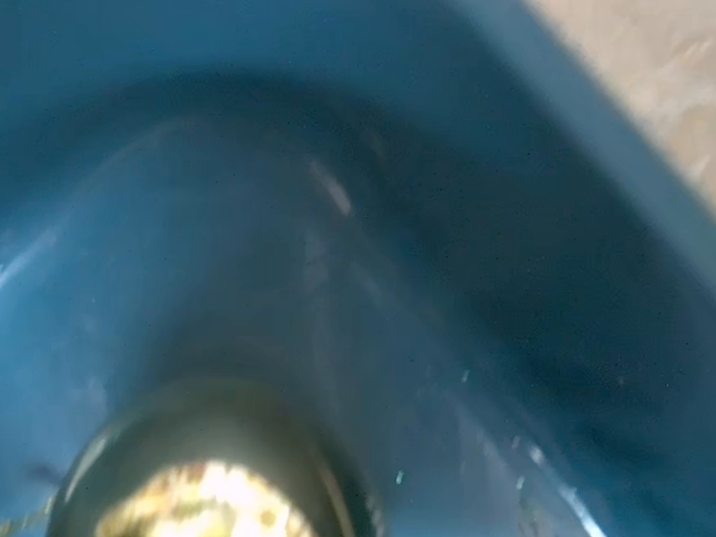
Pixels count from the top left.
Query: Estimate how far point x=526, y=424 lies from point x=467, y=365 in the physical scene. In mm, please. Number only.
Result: 16
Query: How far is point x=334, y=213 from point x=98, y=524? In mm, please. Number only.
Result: 74
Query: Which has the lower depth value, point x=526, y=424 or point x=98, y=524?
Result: point x=98, y=524
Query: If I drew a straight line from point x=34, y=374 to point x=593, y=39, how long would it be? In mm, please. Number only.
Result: 138
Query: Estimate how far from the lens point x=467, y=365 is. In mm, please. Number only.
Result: 127
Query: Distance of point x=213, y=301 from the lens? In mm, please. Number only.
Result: 119
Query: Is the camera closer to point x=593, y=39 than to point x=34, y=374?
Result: no
